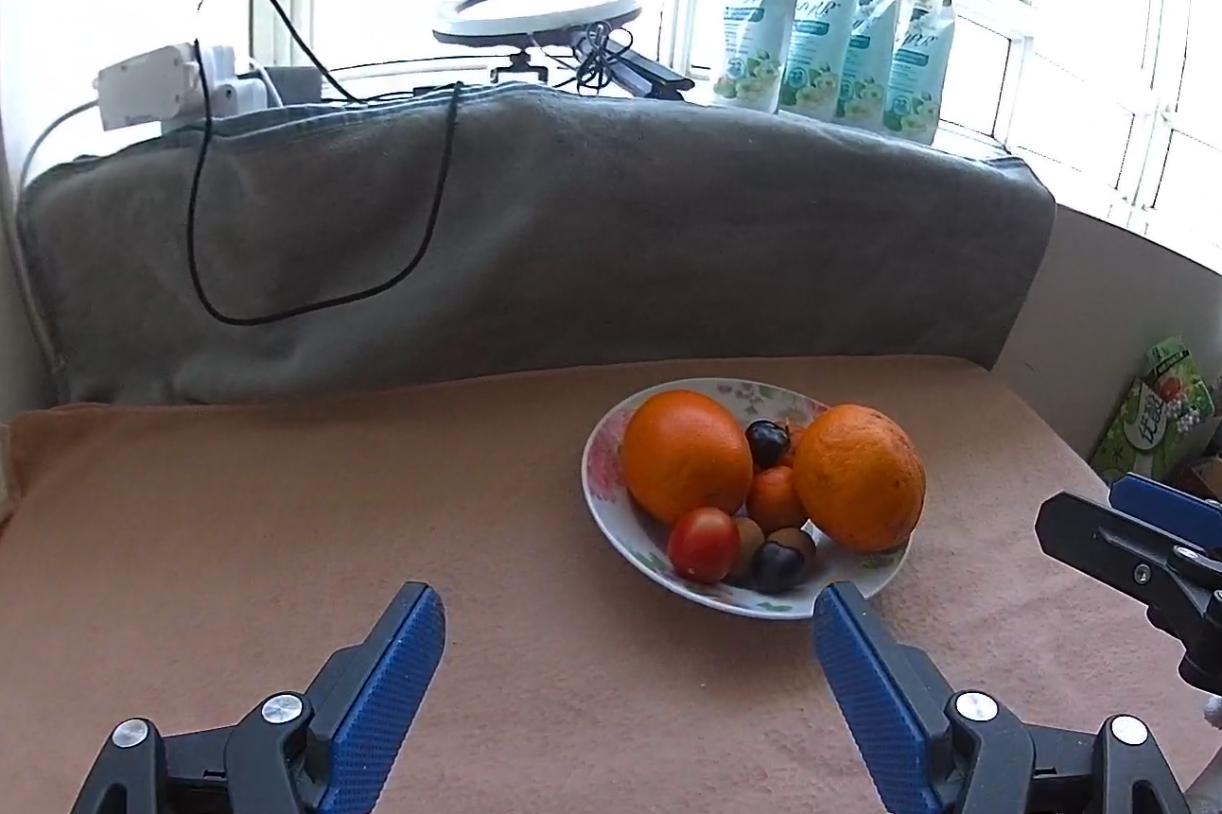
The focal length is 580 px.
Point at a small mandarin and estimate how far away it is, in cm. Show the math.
Location: (776, 497)
Edge pixels: (763, 470), (781, 529)
Span in the image = sqrt((781 - 763)^2 + (529 - 470)^2) = 62 px
Physical span: about 3.1 cm
Depth = focal length * physical span / span in the image = 580 * 3.1 / 62 = 29.0 cm
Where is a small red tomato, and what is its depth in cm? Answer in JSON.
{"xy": [703, 545], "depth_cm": 24.1}
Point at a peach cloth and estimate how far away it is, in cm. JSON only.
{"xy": [263, 563], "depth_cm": 25.2}
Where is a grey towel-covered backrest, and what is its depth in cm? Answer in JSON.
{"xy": [547, 233], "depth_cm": 31.3}
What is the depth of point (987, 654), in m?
0.237
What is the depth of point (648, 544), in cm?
26.9
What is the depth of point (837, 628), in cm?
10.0
